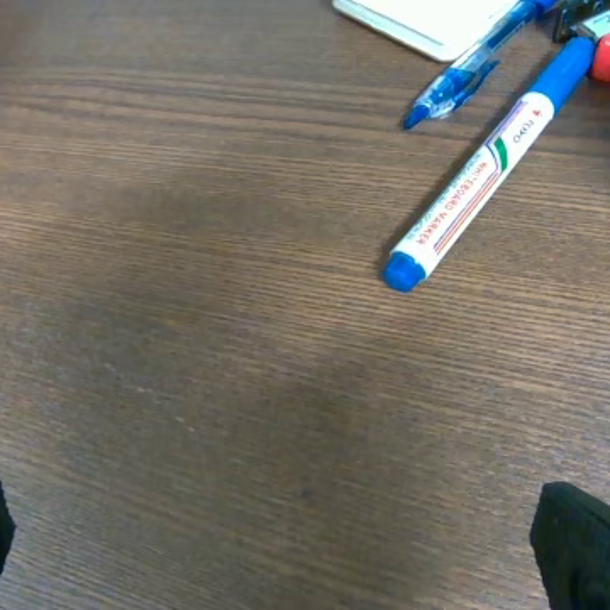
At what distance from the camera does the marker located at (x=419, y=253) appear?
Around 7.7 inches.

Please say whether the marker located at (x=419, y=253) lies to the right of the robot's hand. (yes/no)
Yes.

